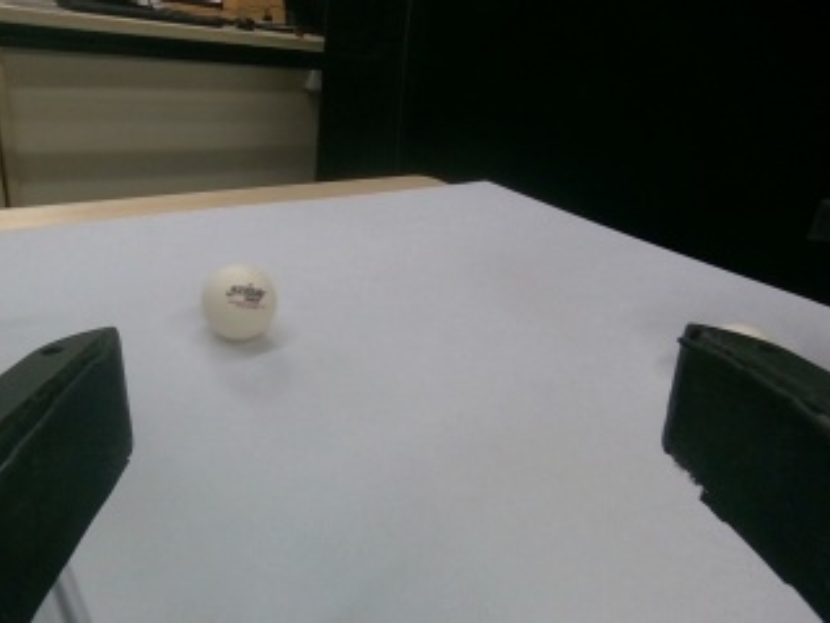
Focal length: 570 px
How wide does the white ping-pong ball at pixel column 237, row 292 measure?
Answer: 1.4 inches
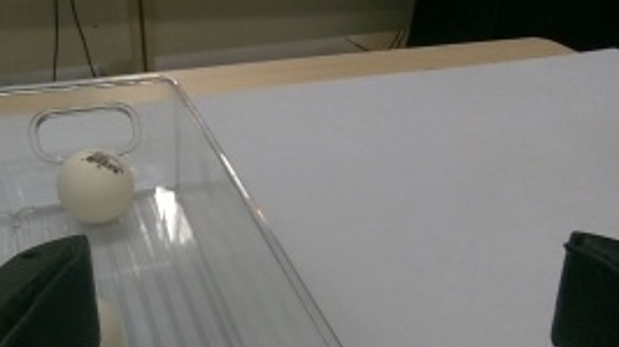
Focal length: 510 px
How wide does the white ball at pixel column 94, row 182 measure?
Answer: 1.5 inches
